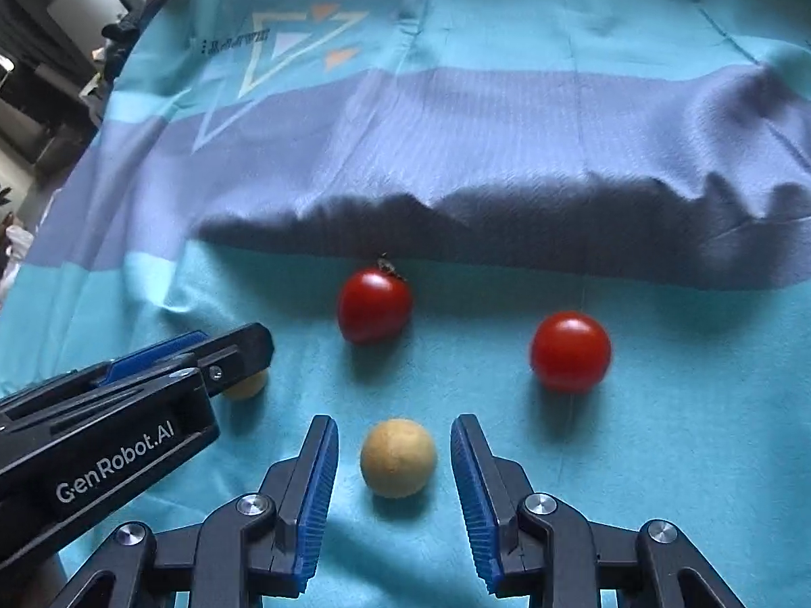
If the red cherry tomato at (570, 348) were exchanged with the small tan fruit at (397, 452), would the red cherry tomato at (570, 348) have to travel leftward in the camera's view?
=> Yes.
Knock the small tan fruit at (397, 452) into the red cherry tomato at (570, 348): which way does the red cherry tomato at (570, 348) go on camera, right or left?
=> Right.
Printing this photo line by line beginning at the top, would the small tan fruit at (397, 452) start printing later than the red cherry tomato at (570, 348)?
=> Yes.
